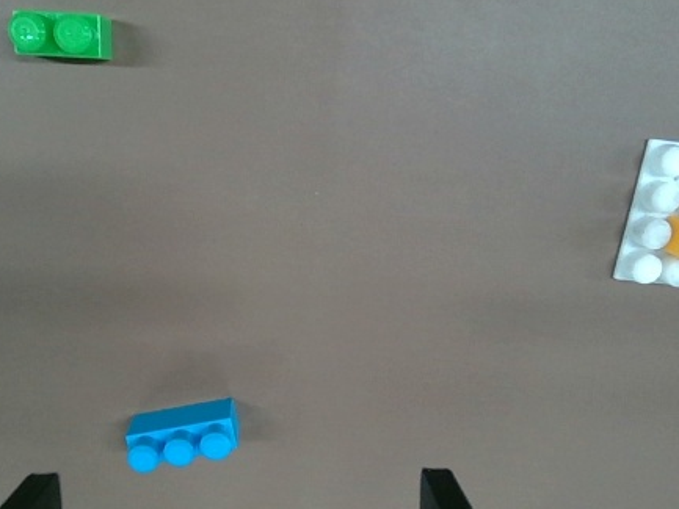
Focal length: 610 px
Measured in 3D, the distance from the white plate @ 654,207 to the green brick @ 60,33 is 50.6cm.
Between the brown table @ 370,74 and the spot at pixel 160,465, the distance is 41.1cm.
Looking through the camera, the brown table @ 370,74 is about 49.9cm away.
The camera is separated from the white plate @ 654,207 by 55.6cm.
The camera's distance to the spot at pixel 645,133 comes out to 54.6cm.
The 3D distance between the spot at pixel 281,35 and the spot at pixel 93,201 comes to 20.7cm.
